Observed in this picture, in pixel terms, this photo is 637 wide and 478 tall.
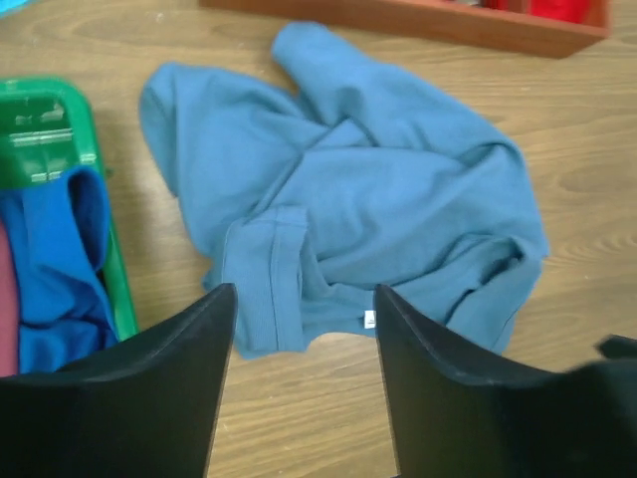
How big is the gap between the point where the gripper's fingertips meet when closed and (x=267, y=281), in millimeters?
116

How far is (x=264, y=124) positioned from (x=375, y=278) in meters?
0.153

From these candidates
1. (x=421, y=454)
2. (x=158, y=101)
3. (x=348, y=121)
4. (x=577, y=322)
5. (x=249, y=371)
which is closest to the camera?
(x=421, y=454)

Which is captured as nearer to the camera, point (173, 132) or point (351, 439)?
point (173, 132)

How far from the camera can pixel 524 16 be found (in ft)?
1.028

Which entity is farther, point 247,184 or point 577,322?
point 577,322

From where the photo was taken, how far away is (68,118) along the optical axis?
222mm

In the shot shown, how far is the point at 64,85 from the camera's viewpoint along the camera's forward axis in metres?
0.220

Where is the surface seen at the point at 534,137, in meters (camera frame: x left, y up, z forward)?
(-0.211, 0.104, 0.380)

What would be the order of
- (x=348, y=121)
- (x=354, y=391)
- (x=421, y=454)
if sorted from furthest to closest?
(x=354, y=391) → (x=348, y=121) → (x=421, y=454)

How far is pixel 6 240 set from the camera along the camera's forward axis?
0.785 ft

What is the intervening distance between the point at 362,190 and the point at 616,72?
32.8cm

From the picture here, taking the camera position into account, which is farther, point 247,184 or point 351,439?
point 351,439

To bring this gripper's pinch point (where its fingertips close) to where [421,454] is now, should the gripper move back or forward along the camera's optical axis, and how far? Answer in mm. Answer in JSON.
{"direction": "back", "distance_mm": 68}

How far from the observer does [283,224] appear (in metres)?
0.257

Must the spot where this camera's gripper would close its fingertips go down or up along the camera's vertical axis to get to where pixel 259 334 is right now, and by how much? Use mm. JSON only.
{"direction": "down", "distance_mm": 42}

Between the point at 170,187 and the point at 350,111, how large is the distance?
0.148 m

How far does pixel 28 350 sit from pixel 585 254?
0.491m

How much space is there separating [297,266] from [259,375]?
11.4cm

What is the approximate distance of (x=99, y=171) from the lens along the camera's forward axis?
226mm

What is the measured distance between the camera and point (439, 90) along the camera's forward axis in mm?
331

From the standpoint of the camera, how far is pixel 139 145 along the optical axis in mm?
288

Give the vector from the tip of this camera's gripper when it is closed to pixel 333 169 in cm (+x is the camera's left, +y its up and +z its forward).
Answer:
(-1.6, 7.3, 13.6)

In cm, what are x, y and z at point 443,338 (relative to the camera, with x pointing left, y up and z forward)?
(-2.9, -2.2, 9.2)

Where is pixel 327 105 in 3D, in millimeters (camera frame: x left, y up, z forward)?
(-5, 104, 291)

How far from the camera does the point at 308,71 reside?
283mm

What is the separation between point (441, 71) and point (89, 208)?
30.6 centimetres
